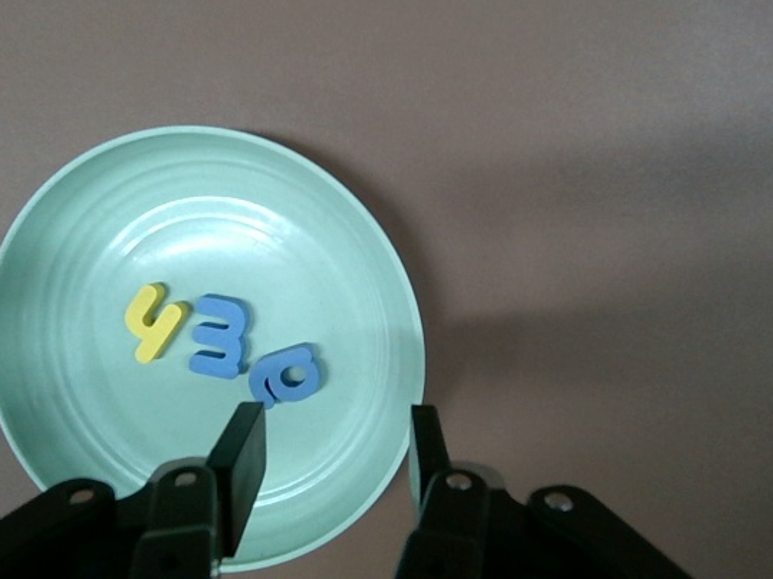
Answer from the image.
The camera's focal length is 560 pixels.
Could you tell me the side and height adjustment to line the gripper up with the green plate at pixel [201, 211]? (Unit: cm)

6.8 cm left and 6.7 cm up, then it's aligned.

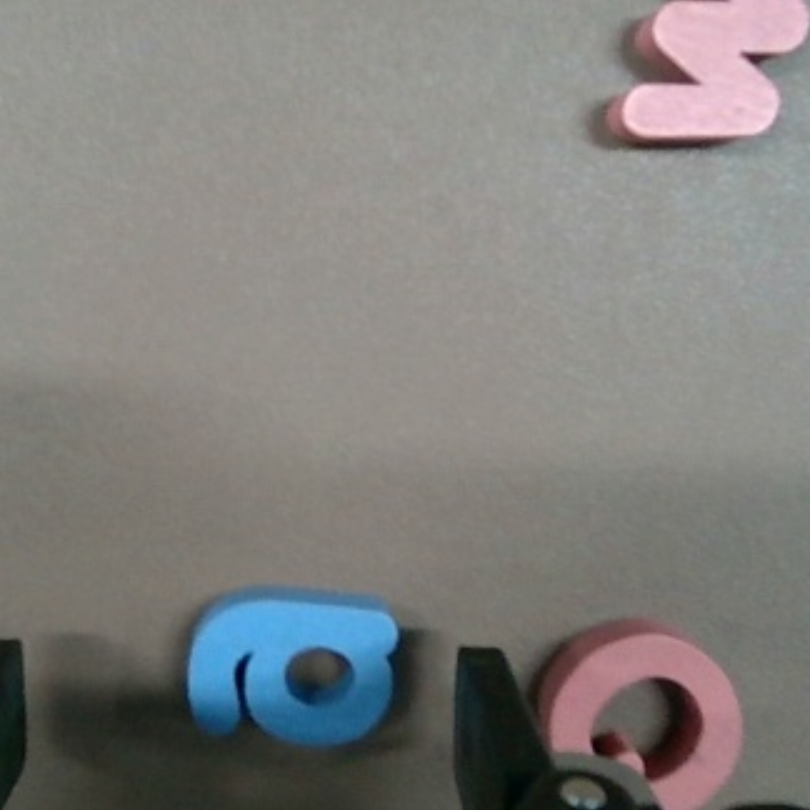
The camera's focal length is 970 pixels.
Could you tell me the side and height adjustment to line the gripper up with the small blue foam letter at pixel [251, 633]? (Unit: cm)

0.3 cm right and 1.7 cm up, then it's aligned.

